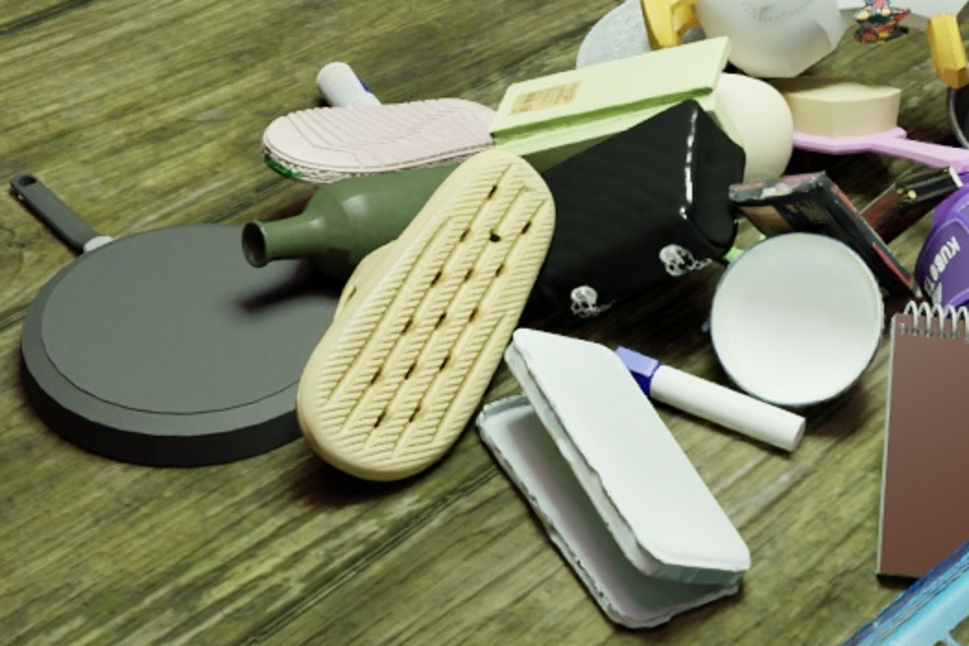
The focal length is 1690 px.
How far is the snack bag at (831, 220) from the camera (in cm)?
116.8
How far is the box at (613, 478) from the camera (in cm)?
103.6
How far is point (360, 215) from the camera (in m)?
1.136
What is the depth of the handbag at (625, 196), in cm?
119.0
